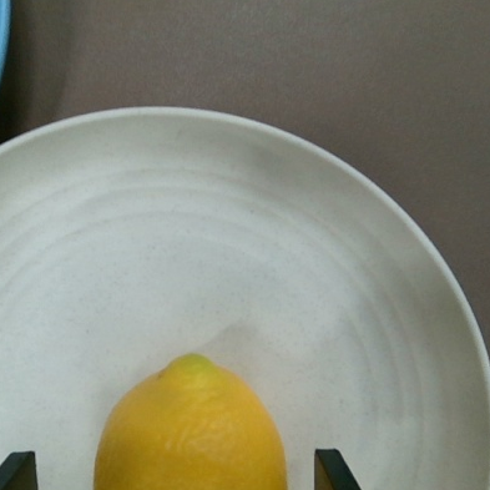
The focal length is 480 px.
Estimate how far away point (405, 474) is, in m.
0.167
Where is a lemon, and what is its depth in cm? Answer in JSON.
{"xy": [192, 480], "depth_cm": 13.1}
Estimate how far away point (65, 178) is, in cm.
16.0
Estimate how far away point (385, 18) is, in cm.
17.4
